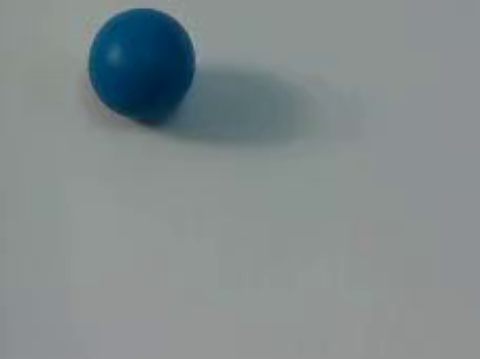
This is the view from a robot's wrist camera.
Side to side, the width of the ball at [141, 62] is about 41 mm.
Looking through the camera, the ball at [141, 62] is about 475 mm away.
